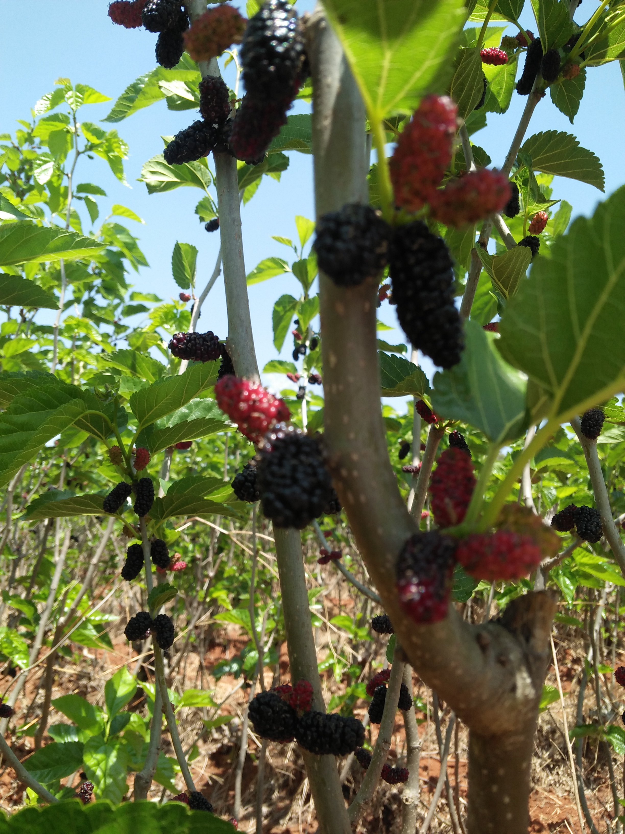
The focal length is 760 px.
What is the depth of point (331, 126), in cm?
16.3
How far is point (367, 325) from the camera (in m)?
0.16
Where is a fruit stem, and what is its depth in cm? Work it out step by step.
Pixel: (382, 168)
Opposite edges: (376, 116), (390, 222)
Apparent size = √((390 − 376)² + (222 − 116)²) = 107 px
True size ≈ 2.2 cm
Distance from the camera = focal length × true size / apparent size = 760 × 2.2 / 107 = 15.6 cm
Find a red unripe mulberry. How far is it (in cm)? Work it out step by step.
Pixel: (423, 152)
Opposite edges: (404, 208), (442, 96)
Apparent size = √((442 − 404)² + (208 − 96)²) = 118 px
True size ≈ 2.3 cm
Distance from the camera = focal length × true size / apparent size = 760 × 2.3 / 118 = 14.8 cm
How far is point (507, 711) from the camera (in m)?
0.16
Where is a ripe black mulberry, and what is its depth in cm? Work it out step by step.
Pixel: (427, 293)
Opposite edges: (408, 223), (445, 367)
Apparent size = √((445 − 408)² + (367 − 223)²) = 149 px
True size ≈ 3.1 cm
Distance from the camera = focal length × true size / apparent size = 760 × 3.1 / 149 = 15.8 cm
